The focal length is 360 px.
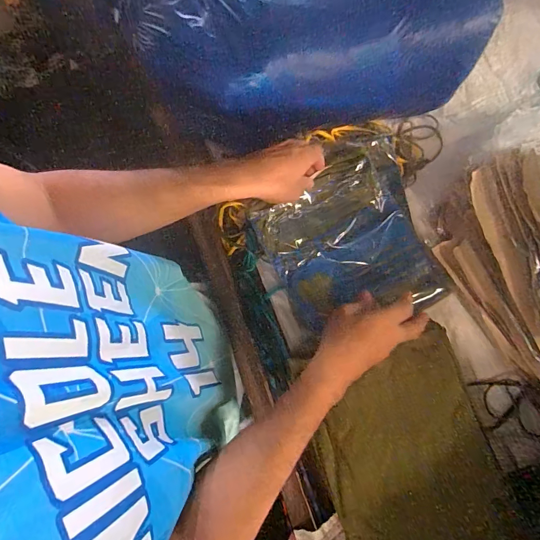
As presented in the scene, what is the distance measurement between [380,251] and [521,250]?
17.7 cm

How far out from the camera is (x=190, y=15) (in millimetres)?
401

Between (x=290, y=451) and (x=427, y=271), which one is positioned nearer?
(x=290, y=451)

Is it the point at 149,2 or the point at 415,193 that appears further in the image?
the point at 415,193

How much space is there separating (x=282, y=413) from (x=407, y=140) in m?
0.46

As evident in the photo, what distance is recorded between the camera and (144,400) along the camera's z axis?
0.31 meters

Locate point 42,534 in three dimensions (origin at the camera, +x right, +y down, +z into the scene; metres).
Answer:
(-0.117, 0.135, 0.193)

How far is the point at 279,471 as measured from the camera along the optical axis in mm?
392

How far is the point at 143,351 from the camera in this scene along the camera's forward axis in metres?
0.34

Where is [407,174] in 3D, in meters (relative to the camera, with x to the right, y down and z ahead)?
(0.225, -0.156, 0.582)

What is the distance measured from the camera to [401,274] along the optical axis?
54.1cm

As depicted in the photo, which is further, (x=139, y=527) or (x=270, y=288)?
(x=270, y=288)

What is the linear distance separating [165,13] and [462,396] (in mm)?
597

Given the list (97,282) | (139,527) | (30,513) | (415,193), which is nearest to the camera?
(30,513)

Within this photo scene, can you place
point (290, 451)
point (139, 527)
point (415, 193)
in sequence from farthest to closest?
point (415, 193)
point (290, 451)
point (139, 527)

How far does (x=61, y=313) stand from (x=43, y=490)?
0.346ft

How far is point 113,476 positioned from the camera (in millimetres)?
244

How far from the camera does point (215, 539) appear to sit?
1.190ft

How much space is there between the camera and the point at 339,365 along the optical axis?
16.25 inches

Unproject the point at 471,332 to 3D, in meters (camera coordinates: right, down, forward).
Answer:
(0.306, 0.094, 0.551)

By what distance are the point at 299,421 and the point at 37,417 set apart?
26.2cm

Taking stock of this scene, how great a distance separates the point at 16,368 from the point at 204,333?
266 millimetres

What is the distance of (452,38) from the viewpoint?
430 millimetres
